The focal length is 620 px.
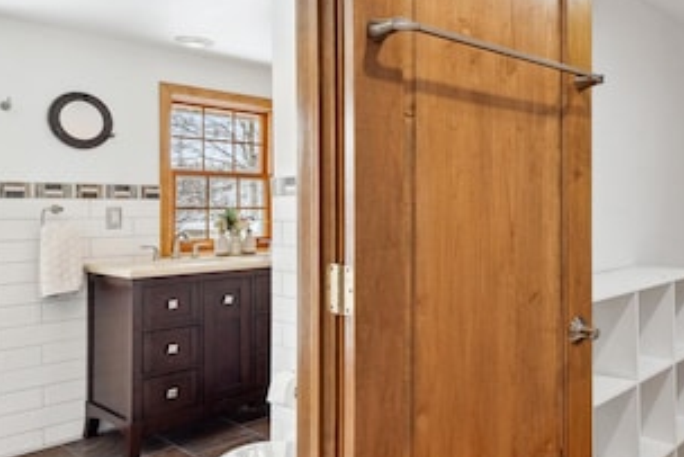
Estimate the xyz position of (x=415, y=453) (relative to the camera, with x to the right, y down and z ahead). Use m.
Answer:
(0.17, 0.48, 1.32)

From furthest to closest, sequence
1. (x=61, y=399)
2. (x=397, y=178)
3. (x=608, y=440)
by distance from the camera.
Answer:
(x=61, y=399) → (x=608, y=440) → (x=397, y=178)

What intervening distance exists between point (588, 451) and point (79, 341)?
3.15m

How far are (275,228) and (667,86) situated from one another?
222cm

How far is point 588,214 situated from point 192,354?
2711mm

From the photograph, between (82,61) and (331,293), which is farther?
(82,61)

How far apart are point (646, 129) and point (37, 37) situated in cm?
331

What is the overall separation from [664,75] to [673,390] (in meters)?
1.64

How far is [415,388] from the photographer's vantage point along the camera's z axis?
1.31m

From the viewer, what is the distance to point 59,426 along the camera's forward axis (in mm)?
3930

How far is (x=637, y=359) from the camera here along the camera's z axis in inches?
83.4

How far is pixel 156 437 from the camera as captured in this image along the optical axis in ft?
13.0

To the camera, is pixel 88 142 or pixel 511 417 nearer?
pixel 511 417

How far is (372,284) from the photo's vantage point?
1.25 meters

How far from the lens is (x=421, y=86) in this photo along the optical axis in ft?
4.30

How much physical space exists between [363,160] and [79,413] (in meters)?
3.33

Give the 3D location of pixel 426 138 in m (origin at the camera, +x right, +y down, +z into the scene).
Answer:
(0.19, -0.19, 1.32)

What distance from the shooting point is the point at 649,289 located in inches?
90.5

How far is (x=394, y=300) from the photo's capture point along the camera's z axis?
1271 millimetres

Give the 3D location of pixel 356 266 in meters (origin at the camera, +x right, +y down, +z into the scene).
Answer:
(0.04, 0.07, 1.23)

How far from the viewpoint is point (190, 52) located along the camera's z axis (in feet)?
14.2

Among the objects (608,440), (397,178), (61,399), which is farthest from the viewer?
(61,399)
